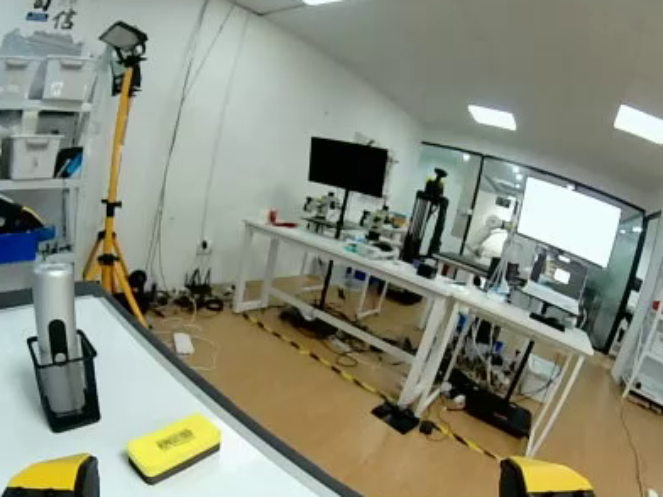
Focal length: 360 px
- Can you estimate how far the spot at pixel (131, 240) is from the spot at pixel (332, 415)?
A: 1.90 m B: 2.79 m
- A: 1.90 m
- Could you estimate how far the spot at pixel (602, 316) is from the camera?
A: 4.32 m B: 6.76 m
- A: 4.32 m
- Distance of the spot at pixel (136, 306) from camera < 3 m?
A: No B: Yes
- B: Yes
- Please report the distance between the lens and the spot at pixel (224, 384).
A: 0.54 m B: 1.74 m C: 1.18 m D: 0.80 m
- B: 1.74 m
